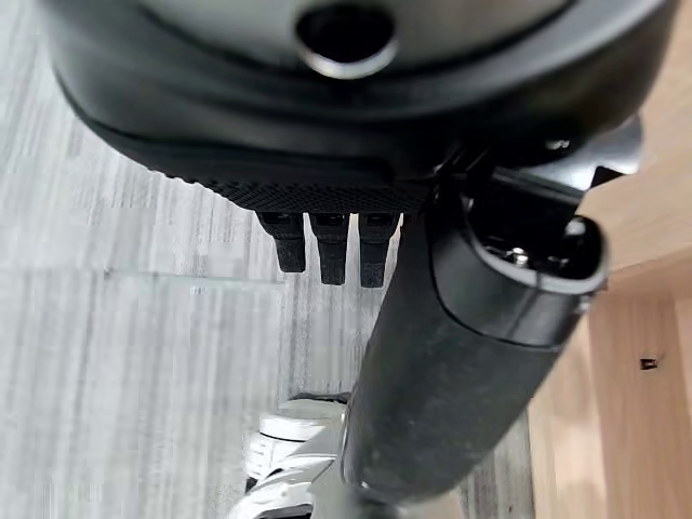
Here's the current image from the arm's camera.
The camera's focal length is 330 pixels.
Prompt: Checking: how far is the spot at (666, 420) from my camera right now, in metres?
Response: 0.643 metres

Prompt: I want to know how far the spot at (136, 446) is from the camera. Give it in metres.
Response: 0.544 metres

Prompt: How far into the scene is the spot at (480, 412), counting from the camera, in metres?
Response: 0.063 metres

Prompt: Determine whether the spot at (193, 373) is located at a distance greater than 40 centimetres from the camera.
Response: Yes

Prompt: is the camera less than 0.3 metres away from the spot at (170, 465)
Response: No

